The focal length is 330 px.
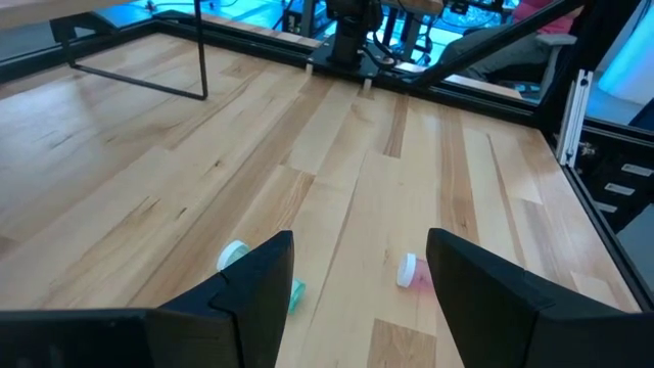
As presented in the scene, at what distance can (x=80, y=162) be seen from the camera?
31.8 cm

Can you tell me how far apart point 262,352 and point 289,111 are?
1.378 feet

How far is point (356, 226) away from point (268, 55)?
0.43 m

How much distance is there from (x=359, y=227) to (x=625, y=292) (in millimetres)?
254

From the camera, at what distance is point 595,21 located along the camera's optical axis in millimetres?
459

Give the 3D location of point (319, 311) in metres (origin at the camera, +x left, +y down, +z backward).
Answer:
(0.008, 0.090, -0.239)

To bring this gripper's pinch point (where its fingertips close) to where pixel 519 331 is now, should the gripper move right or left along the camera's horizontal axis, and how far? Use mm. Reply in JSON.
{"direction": "right", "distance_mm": 26}

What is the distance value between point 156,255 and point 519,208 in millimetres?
375

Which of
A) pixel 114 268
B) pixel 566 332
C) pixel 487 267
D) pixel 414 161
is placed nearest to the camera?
pixel 566 332

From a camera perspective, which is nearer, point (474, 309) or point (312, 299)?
point (474, 309)

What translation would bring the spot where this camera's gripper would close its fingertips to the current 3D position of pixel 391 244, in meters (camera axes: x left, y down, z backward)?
(-0.046, 0.033, -0.192)

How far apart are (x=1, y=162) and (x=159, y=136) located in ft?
0.44

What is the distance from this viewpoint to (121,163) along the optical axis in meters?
0.33

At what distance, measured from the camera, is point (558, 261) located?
32.2 cm

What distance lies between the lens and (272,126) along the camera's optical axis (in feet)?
1.41

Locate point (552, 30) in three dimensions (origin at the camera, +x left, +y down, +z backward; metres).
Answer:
(-1.108, -0.784, -1.636)

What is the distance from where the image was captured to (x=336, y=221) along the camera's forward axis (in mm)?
314

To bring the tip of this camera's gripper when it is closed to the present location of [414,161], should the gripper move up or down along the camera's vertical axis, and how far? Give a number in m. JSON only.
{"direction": "up", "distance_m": 0.052}

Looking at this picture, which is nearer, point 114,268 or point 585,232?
point 114,268

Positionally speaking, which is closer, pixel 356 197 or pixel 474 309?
pixel 474 309

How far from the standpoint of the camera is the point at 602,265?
0.33 m

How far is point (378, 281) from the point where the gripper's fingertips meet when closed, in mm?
171

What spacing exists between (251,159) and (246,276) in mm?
305

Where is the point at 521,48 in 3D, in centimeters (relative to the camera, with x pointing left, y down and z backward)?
(-100.7, -73.0, -172.8)

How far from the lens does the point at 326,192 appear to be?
1.129 ft

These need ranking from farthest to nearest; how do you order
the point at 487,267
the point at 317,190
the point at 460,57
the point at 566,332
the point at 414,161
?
the point at 460,57 → the point at 414,161 → the point at 317,190 → the point at 487,267 → the point at 566,332

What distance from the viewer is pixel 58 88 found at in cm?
41.4
